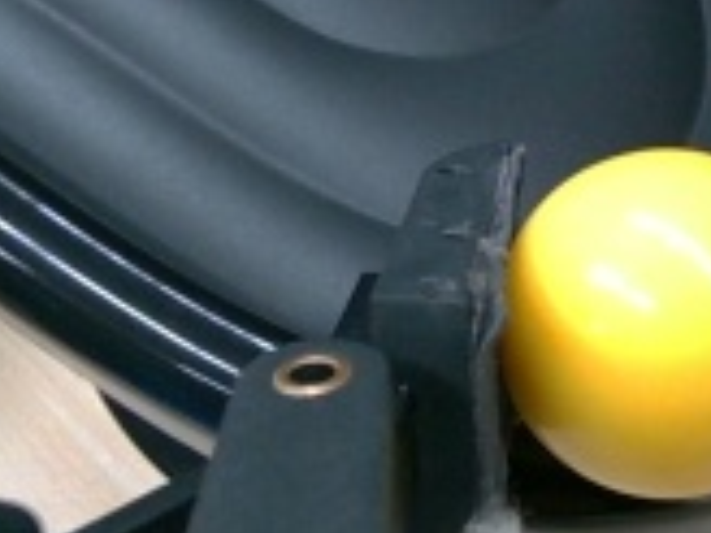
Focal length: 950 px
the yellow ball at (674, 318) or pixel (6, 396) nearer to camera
The closer one is the yellow ball at (674, 318).
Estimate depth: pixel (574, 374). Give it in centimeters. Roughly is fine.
About 8 centimeters.
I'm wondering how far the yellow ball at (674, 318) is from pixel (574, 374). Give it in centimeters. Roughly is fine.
Estimated: 1 centimeter.
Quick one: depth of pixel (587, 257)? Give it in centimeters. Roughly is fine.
Maybe 8 centimeters.
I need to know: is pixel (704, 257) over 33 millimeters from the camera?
Yes
